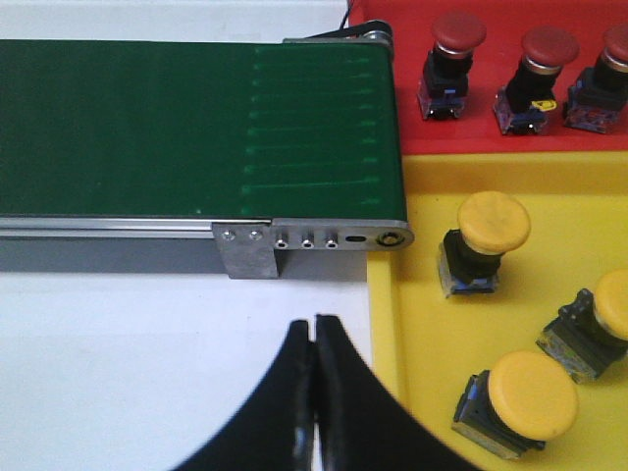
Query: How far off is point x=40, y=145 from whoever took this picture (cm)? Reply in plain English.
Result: The distance between the lens and point x=40, y=145 is 29.8 centimetres.
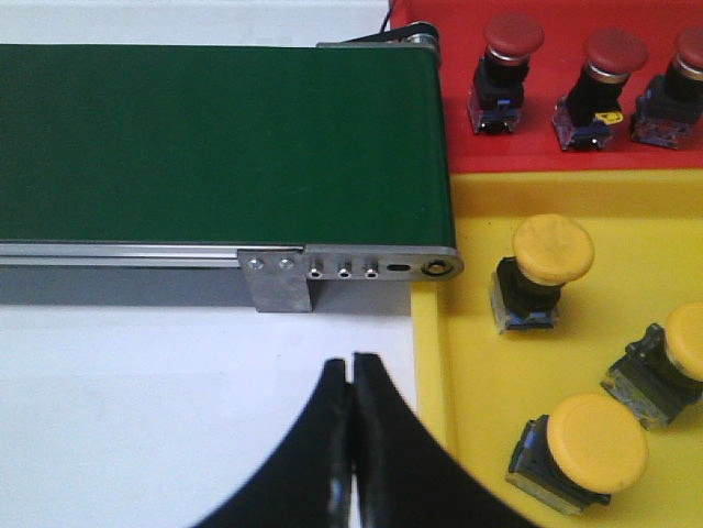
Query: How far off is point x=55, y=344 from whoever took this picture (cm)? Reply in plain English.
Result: The distance between the lens and point x=55, y=344 is 32.0 centimetres.
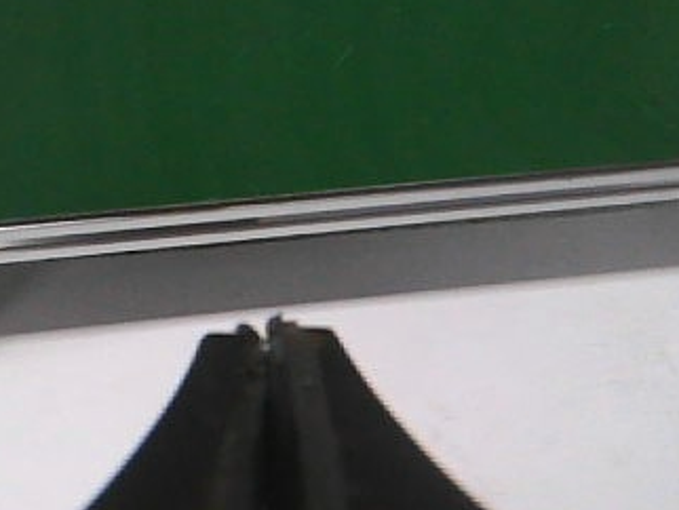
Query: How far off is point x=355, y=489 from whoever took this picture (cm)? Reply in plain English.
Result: The distance between the lens and point x=355, y=489 is 8.4 centimetres.
